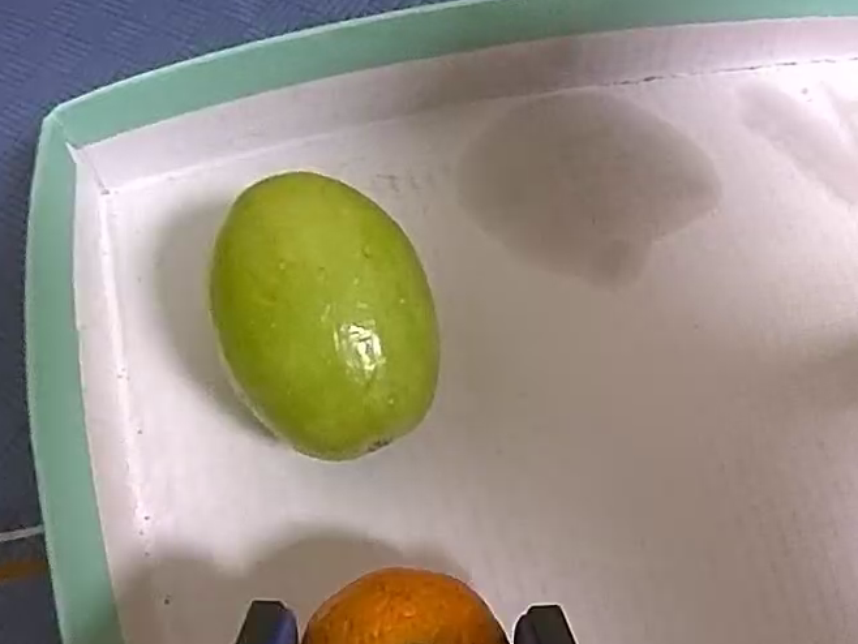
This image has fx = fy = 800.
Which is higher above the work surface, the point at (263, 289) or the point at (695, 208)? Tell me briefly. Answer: The point at (263, 289) is higher.
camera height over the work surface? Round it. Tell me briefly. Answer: It's 15 centimetres up.
